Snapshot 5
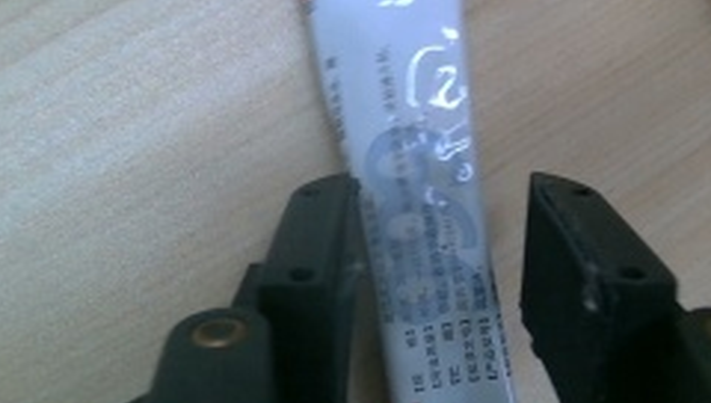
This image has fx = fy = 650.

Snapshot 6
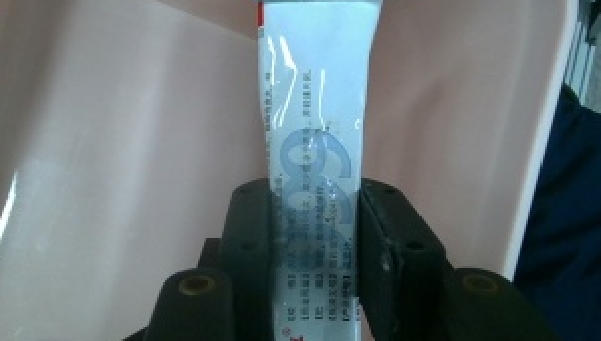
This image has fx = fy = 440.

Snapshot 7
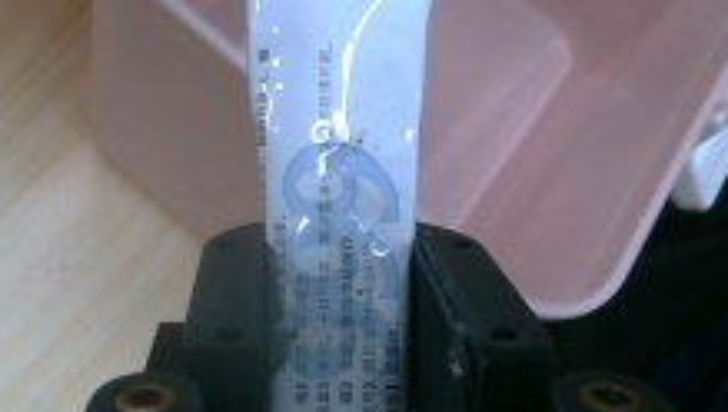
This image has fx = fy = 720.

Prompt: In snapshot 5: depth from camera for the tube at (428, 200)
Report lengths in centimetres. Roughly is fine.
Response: 9 cm

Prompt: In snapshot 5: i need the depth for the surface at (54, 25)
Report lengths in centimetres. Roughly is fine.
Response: 11 cm

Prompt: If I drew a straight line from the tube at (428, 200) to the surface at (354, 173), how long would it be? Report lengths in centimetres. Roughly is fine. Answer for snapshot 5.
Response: 1 cm

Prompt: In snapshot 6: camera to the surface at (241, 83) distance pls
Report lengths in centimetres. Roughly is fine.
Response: 20 cm

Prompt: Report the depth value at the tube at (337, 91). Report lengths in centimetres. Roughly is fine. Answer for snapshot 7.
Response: 10 cm

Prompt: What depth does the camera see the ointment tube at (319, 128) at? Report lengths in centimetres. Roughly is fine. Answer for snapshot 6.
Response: 9 cm

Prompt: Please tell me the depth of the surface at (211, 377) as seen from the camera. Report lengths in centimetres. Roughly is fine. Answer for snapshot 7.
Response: 7 cm

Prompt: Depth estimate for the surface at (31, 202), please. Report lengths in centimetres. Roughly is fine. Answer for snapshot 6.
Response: 17 cm

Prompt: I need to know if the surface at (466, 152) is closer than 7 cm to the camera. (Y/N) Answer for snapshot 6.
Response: N

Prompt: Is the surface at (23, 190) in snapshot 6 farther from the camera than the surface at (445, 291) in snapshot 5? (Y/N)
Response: Y

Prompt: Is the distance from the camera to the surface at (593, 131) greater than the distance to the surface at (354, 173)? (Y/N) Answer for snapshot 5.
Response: Y

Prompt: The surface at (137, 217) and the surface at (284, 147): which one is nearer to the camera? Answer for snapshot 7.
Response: The surface at (284, 147)

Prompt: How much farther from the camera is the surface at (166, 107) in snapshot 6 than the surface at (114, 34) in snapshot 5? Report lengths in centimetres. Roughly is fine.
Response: 8 cm

